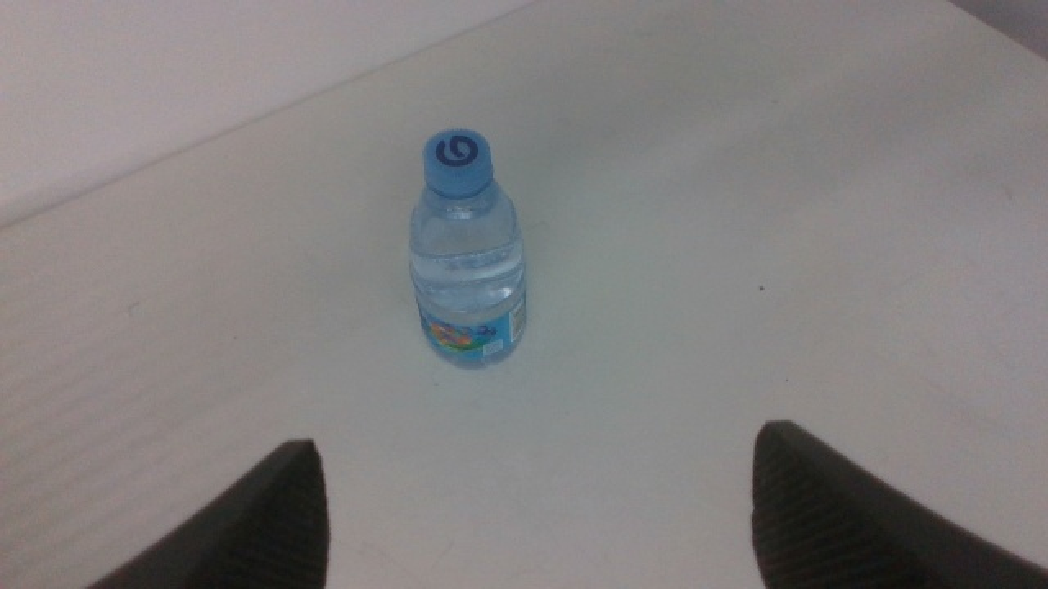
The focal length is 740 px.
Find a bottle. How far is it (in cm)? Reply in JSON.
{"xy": [467, 244], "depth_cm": 36.7}
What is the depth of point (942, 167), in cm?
55.6
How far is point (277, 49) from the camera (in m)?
0.56
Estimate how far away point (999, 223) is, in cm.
52.5
